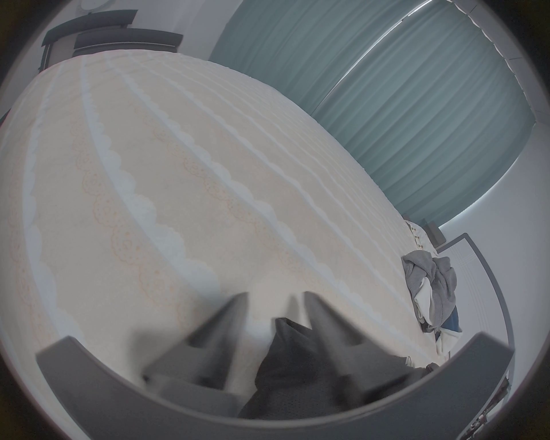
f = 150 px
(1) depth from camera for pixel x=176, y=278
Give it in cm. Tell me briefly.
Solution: Along the camera's viewing axis, pixel x=176, y=278 is 6.9 cm out.
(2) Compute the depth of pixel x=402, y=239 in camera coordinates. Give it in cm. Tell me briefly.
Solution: In camera coordinates, pixel x=402, y=239 has a depth of 50.1 cm.
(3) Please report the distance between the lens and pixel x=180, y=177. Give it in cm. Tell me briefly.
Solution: Pixel x=180, y=177 is at a depth of 10.3 cm.
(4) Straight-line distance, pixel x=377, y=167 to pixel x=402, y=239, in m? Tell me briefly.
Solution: distance from pixel x=377, y=167 to pixel x=402, y=239 is roughly 0.953 m
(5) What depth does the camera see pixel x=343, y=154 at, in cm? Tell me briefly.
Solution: Along the camera's viewing axis, pixel x=343, y=154 is 70.0 cm out.
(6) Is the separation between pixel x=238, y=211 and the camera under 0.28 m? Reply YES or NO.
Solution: YES
